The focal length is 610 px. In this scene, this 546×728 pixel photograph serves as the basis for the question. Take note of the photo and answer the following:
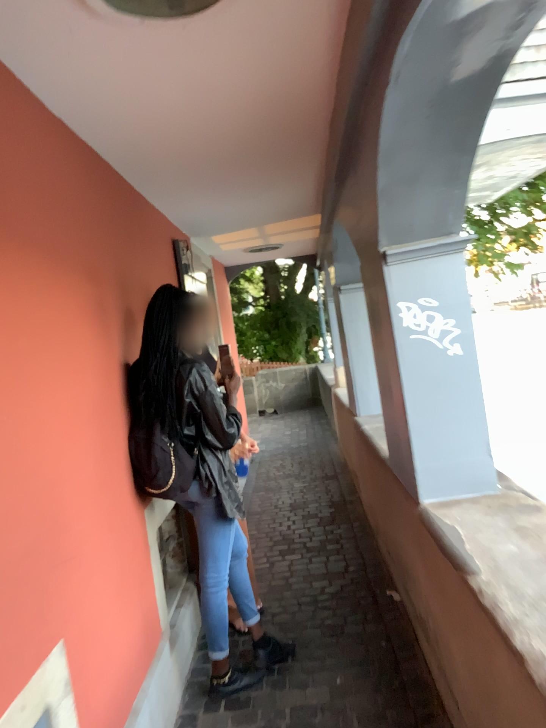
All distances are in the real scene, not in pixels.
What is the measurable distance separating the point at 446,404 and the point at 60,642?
4.68 feet

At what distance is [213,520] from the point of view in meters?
2.36

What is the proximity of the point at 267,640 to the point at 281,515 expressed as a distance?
1865 millimetres

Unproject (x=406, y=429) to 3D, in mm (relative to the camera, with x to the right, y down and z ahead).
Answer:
(475, 258, 2150)

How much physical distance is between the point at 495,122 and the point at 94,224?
184cm

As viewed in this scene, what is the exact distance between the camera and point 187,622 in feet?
9.22

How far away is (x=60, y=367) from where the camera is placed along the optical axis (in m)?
1.68

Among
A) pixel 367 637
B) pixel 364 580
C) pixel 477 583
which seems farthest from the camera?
pixel 364 580

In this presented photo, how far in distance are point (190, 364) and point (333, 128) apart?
1114mm

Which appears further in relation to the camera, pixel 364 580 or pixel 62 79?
pixel 364 580

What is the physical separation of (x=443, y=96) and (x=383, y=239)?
0.72 metres

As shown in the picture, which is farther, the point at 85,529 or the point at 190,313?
the point at 190,313

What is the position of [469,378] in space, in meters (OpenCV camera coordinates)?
(0.70, 0.08, 2.16)

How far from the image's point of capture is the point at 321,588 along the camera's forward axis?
324 cm

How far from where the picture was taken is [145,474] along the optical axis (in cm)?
220

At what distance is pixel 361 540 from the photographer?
3881 millimetres

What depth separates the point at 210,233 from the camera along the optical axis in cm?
462

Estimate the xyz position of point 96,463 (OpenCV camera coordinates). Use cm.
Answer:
(-54, 33, 189)

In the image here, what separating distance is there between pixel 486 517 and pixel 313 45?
5.03 feet

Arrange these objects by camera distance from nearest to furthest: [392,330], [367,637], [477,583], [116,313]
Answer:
[477,583]
[392,330]
[116,313]
[367,637]

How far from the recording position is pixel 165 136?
7.54 ft

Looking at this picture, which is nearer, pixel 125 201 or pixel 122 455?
pixel 122 455

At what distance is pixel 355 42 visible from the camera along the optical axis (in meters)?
1.76
